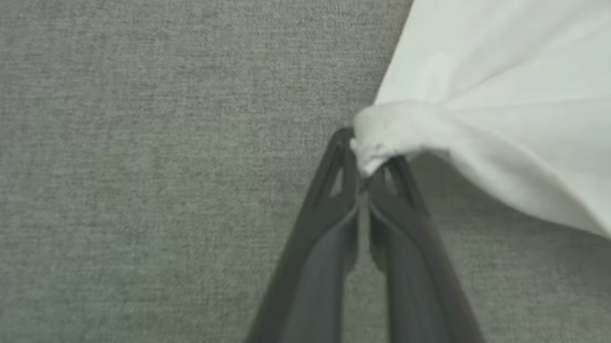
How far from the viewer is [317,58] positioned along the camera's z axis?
13.2 centimetres

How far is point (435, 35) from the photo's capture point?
126 mm

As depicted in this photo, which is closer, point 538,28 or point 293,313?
point 293,313

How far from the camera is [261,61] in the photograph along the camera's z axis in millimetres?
132

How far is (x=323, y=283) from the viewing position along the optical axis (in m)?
0.069

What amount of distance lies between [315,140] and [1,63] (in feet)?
0.320

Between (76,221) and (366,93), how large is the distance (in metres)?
0.087

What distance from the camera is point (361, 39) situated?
13.3cm

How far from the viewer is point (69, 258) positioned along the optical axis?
123 millimetres

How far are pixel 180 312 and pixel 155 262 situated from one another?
0.014 m

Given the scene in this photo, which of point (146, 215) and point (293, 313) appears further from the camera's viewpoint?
point (146, 215)

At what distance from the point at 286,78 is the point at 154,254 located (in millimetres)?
61

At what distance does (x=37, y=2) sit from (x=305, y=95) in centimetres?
9.1

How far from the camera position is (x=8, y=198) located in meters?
0.126

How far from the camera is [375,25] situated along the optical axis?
134 millimetres

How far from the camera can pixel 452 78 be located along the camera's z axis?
0.123 meters

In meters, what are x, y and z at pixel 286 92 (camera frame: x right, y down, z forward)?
(-0.006, -0.024, 0.130)

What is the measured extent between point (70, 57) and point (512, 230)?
14.0cm

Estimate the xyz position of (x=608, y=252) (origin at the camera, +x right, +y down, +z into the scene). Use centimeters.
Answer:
(8.5, 2.3, 11.9)

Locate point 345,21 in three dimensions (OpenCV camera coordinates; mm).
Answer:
(13, -48, 135)

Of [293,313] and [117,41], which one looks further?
[117,41]
